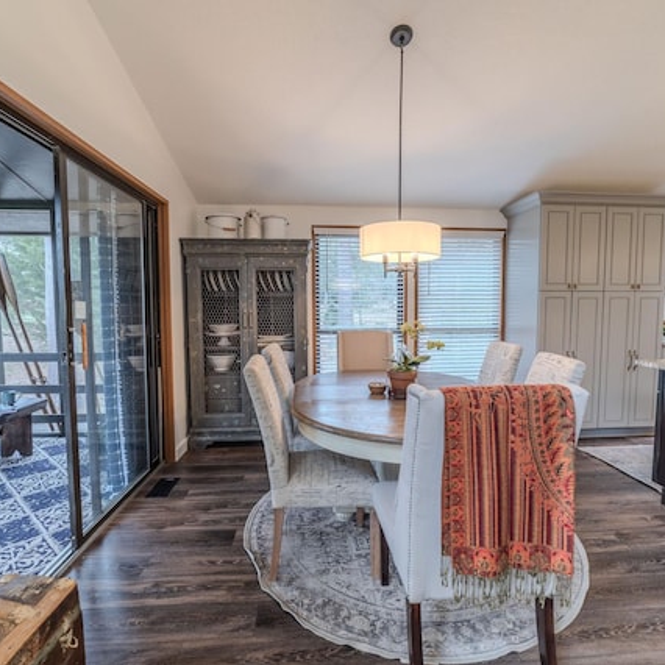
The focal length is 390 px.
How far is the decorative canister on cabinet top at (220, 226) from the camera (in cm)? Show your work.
Opposite edges: (206, 226), (240, 226)
Actual size ≈ 30.5 cm
Size in pixels = 240 - 206 = 34 px
Depth = focal length × actual size / size in pixels = 390 × 30.5 / 34 = 349.9 cm
